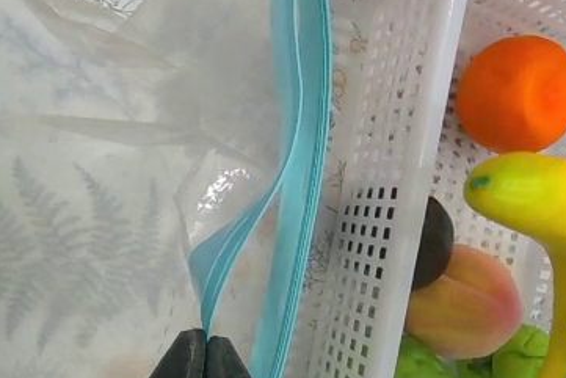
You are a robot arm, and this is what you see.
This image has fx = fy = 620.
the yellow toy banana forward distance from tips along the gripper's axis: 0.080 meters
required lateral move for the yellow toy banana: right
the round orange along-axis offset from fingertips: 0.244 meters
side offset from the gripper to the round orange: 0.189 meters right
